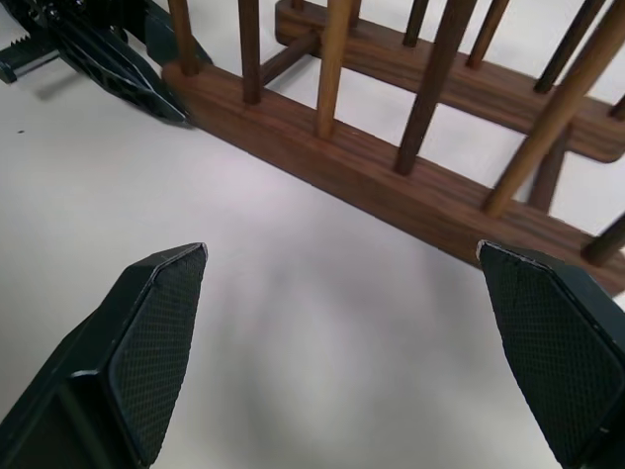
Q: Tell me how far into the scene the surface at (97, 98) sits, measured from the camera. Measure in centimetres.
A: Maybe 20.5 cm.
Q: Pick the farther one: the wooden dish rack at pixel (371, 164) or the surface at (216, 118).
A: The surface at (216, 118) lies farther out.
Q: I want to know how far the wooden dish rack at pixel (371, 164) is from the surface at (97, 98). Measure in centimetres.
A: About 15.3 cm apart.
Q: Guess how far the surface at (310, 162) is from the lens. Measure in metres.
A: It's roughly 0.171 m from the lens.
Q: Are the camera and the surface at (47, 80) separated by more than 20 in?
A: No.
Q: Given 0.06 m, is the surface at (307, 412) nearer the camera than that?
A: No.
